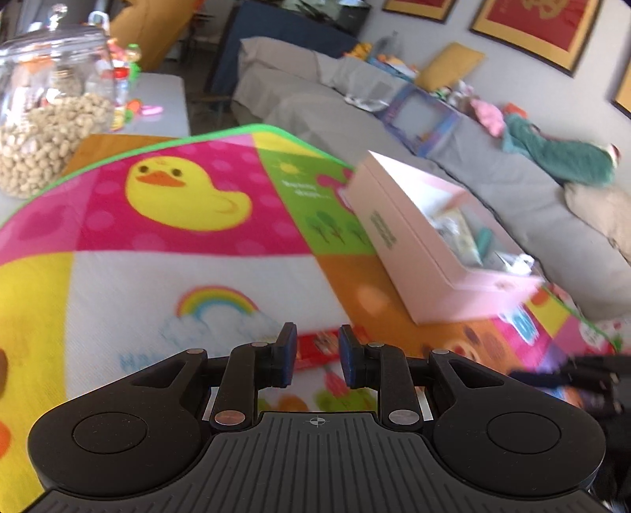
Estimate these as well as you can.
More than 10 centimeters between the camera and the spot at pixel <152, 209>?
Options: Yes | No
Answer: Yes
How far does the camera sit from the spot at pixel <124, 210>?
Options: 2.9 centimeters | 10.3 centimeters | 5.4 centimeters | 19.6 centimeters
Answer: 19.6 centimeters
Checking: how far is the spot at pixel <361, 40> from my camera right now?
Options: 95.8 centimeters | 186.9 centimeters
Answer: 186.9 centimeters
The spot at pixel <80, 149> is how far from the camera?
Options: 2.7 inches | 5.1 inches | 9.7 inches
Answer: 9.7 inches
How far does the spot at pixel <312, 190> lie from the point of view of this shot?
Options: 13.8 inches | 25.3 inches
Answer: 13.8 inches
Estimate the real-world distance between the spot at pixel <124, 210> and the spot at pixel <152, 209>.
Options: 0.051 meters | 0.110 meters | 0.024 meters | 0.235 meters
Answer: 0.024 meters
